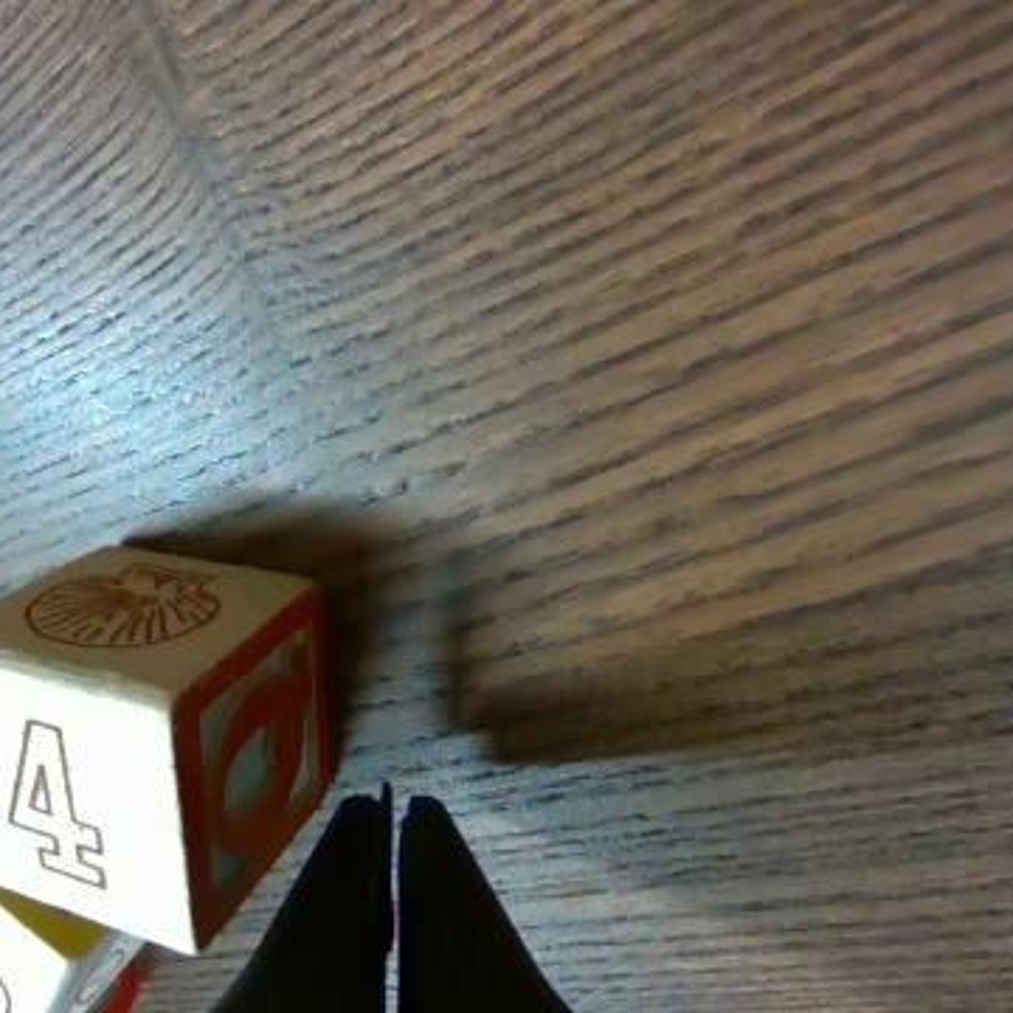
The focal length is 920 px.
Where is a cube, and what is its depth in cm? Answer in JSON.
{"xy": [130, 685], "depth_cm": 8.2}
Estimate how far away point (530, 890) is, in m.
0.11
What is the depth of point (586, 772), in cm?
9.9
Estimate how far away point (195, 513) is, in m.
0.11
